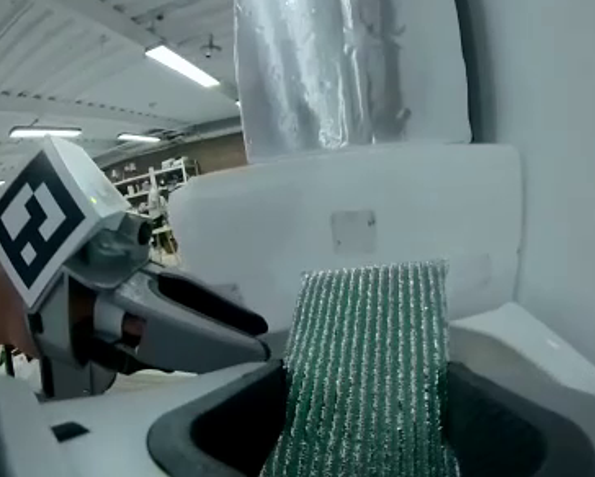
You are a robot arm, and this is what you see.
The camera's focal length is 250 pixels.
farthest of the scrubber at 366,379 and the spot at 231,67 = the spot at 231,67
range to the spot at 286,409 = 9 cm
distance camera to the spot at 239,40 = 34 cm
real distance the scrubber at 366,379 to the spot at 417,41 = 43 cm
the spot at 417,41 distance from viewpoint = 28 cm
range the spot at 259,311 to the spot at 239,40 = 41 cm
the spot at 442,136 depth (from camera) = 31 cm
